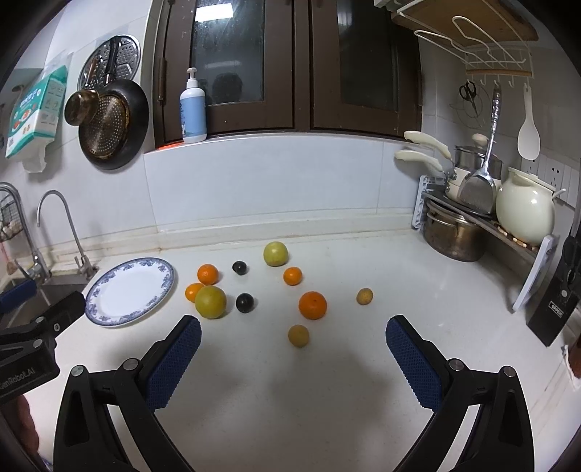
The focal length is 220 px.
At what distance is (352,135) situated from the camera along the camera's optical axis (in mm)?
489

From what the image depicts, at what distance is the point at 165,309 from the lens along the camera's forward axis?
1.071ft

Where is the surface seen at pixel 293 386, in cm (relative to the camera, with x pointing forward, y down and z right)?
(22.2, 15.4, 0.0)

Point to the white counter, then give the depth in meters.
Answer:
(327, 381), 0.226 meters

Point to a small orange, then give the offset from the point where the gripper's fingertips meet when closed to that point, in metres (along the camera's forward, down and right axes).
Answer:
(192, 291), offset (0.207, 0.030, -0.165)

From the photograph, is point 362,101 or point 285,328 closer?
point 285,328

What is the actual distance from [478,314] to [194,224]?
63.6 centimetres

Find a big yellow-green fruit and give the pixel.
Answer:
(210, 302)

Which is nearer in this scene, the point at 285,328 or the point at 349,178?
the point at 285,328

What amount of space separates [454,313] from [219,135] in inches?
24.47

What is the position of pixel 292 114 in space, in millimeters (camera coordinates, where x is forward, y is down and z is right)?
(480, -333, -1)

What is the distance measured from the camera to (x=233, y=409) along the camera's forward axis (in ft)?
0.63

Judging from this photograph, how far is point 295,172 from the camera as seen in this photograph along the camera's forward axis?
48.9 cm

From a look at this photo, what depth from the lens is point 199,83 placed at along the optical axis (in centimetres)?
40.5

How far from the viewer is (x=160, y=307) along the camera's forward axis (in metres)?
0.33

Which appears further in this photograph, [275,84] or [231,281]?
[275,84]

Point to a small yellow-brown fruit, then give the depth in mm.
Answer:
(298, 335), 270 mm

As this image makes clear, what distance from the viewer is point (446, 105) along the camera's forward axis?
1.400 ft

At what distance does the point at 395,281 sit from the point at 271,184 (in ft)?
1.10

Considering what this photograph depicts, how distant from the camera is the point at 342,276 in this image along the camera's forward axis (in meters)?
0.41

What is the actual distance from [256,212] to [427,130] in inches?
21.51
